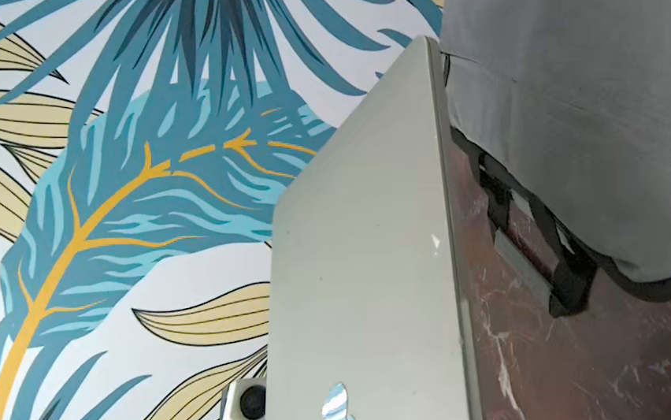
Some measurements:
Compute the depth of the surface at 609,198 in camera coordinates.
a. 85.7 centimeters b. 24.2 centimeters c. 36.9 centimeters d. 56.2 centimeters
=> b. 24.2 centimeters
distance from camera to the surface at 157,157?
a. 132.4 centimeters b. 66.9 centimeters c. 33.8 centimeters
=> b. 66.9 centimeters
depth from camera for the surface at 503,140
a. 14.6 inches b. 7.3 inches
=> a. 14.6 inches
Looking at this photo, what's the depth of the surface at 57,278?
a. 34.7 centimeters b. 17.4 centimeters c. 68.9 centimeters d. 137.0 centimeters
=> c. 68.9 centimeters
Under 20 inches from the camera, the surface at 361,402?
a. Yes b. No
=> a. Yes
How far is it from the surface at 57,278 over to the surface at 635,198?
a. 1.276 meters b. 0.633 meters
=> b. 0.633 meters
